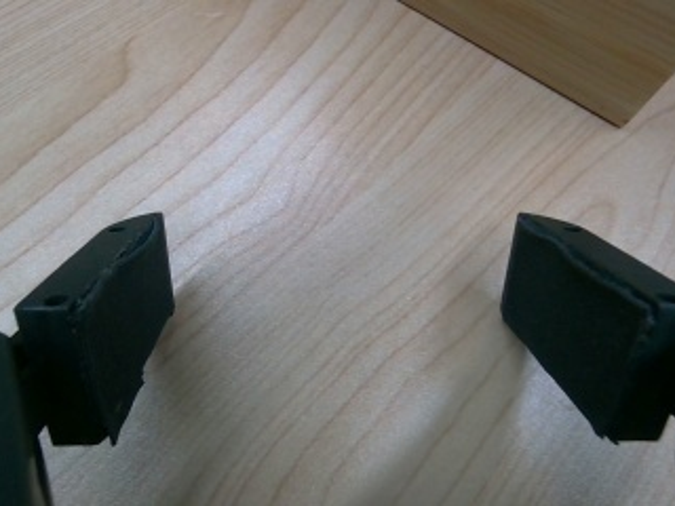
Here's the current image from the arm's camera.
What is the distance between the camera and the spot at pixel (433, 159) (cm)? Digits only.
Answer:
12.1
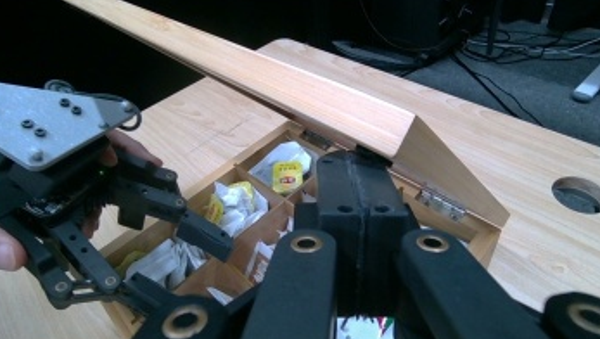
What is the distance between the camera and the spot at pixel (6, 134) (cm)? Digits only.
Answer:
18.1
